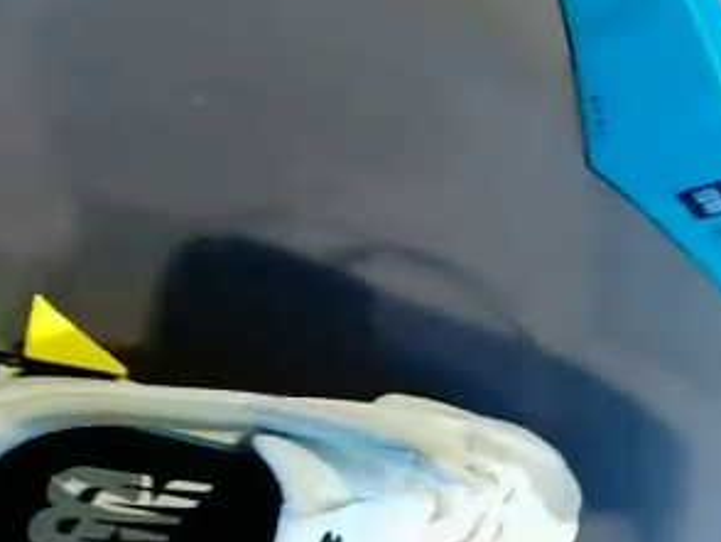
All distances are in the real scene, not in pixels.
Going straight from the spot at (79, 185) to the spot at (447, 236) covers 19 cm.
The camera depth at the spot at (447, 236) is 29 cm.
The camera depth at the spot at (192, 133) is 23 cm.
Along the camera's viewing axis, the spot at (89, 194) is 20 cm out.
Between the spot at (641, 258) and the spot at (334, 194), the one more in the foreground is the spot at (334, 194).
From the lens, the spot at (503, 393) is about 29 cm away.
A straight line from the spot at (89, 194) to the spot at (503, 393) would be 24 cm long.
